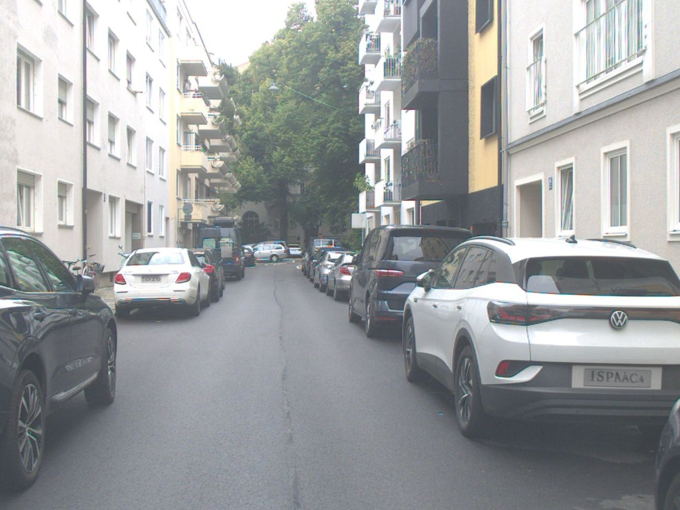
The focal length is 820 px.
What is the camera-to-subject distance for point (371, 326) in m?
14.5

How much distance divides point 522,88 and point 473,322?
1380cm

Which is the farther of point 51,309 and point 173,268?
point 173,268

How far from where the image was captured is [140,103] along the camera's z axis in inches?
1364

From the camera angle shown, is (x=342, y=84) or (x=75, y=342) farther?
(x=342, y=84)

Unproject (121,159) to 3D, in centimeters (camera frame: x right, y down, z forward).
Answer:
(-821, -340, 3045)

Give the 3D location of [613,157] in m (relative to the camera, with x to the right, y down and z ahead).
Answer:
(4.76, -1.64, 14.65)

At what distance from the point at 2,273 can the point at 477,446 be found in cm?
362

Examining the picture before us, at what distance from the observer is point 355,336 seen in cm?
1448

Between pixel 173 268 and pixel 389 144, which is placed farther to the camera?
pixel 389 144

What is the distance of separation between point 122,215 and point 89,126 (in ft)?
14.5

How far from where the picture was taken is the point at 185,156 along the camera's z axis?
4581 cm

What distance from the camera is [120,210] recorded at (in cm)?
3053

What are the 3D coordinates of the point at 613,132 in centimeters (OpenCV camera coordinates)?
(473, -201, 1450)

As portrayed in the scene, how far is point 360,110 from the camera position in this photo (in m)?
45.4

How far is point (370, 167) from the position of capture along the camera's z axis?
4874 centimetres

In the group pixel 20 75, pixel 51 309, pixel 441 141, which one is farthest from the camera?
pixel 441 141

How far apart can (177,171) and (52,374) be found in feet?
128

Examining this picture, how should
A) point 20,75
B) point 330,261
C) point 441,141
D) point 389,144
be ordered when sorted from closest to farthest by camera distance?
1. point 20,75
2. point 441,141
3. point 330,261
4. point 389,144

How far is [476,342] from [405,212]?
29432mm

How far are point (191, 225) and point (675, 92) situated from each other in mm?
40952

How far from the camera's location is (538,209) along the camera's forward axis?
19.9m

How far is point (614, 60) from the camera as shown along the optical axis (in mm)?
14303
